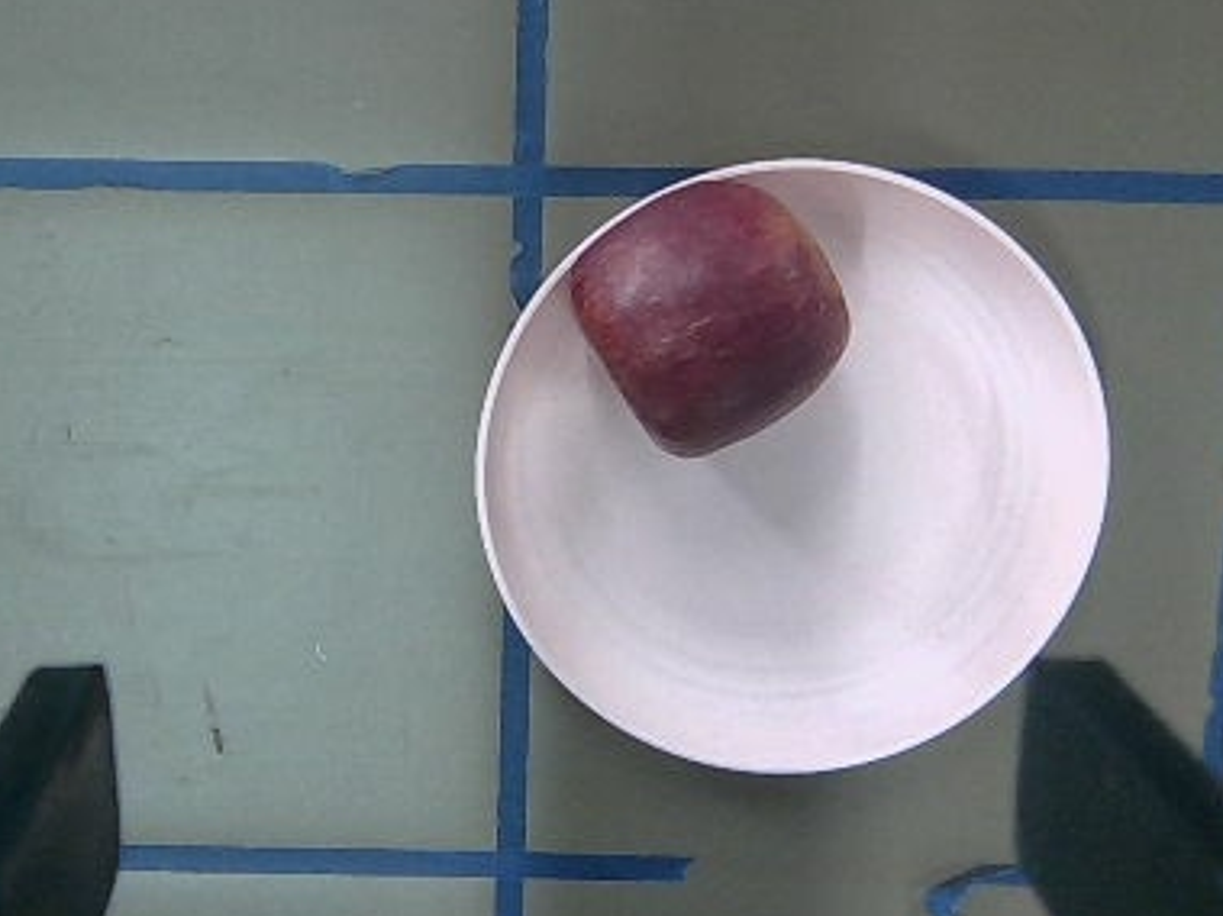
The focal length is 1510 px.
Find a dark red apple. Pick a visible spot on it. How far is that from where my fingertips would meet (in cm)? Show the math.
Where the fingertips would meet: at (564, 702), depth ≈ 15.9 cm
Dark red apple: at (705, 301), depth ≈ 41.1 cm
Ahead = object depth − fingertip depth = 41.1 − 15.9 = 25.2 cm
Right of the fingertips ≈ 5.6 cm
Down from the fingertips ≈ -4.8 cm
Total distance = √(ahead² + right² + down²) = √(25.2² + 5.6² + (-4.8)²) = 26.3 cm
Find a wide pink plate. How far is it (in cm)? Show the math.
Position in the image: (805, 598)
Opposite edges: (523, 629), (1070, 311)
Size in pixels = √((1070 − 523)² + (629 − 311)²) = 633 px
Actual size ≈ 19.5 cm
Distance = focal length × actual size / size in pixels = 1510 × 19.5 / 633 = 46.5 cm
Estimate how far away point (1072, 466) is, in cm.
47.3
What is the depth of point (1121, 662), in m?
0.510
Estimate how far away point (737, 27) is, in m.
0.476
